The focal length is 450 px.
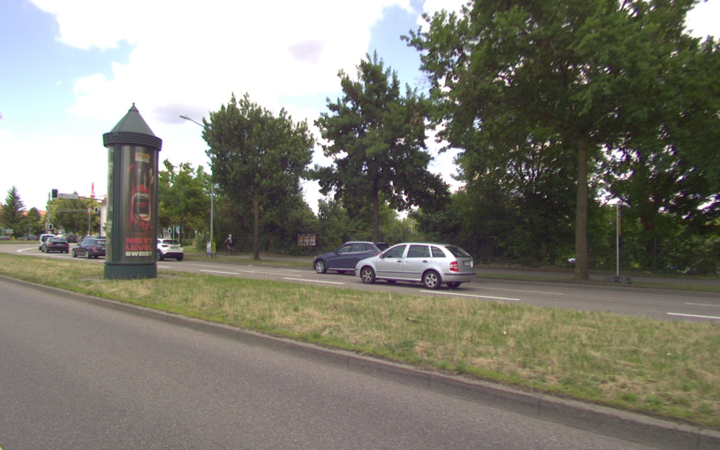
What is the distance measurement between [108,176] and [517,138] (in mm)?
15406

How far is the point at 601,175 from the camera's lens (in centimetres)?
2956

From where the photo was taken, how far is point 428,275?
1392cm

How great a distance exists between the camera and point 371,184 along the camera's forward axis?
2224 cm

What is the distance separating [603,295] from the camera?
546 inches

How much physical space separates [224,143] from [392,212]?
12.5 meters

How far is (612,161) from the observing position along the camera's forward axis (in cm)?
2614

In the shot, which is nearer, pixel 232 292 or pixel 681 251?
pixel 232 292

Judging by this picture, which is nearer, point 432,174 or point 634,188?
point 432,174

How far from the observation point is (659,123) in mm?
15391

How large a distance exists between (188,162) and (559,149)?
92.0ft

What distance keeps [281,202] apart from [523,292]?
20260 millimetres

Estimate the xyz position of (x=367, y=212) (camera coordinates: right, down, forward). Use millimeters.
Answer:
(514, -865, 32647)

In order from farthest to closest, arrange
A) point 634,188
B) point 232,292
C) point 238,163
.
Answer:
1. point 238,163
2. point 634,188
3. point 232,292

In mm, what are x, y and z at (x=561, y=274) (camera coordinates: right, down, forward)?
(9275, 2249, 21267)

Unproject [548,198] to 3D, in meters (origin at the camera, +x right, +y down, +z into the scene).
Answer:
(9.42, -1.32, 23.20)

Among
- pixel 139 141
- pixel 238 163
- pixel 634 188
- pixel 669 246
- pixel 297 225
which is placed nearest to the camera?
pixel 139 141

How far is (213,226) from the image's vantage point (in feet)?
137

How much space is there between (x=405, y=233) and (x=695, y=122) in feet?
52.3

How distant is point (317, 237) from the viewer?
110 feet

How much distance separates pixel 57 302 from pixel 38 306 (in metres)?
0.59

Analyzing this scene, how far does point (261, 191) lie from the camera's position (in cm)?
2972

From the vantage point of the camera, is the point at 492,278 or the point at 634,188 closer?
the point at 492,278
